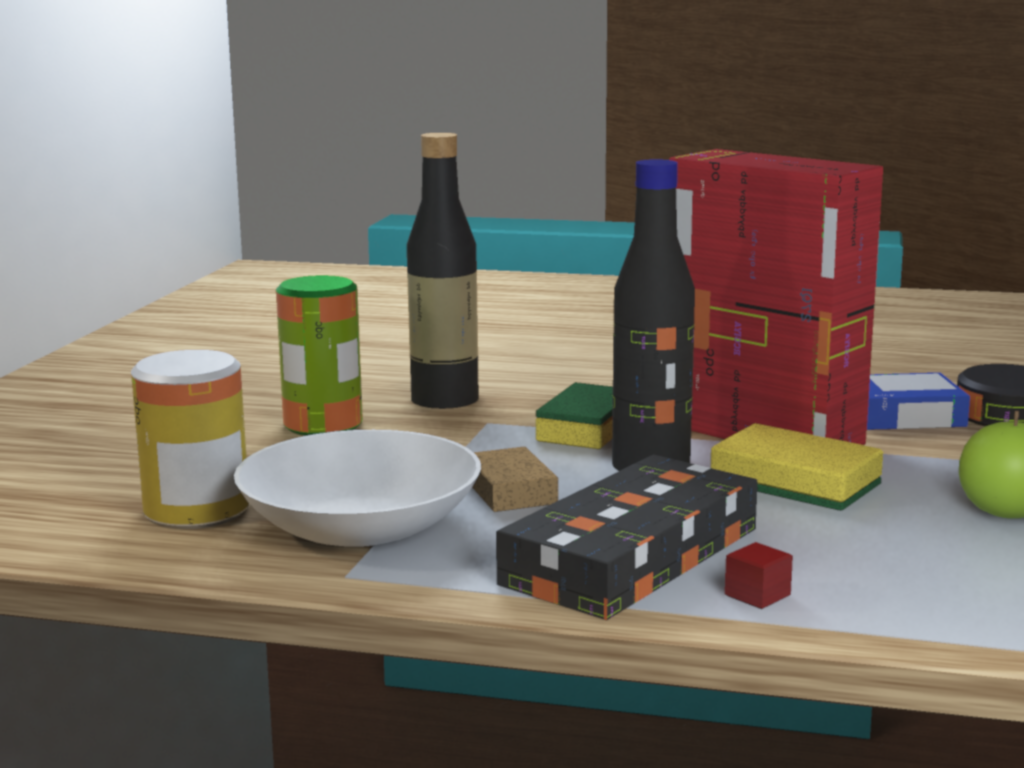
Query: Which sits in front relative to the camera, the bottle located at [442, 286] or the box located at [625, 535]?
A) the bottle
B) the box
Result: B
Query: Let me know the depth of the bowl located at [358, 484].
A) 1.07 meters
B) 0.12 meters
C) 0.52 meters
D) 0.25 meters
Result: A
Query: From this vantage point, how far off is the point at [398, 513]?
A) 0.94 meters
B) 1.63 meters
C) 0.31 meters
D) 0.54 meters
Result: A
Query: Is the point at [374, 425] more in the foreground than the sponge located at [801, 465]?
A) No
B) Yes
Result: A
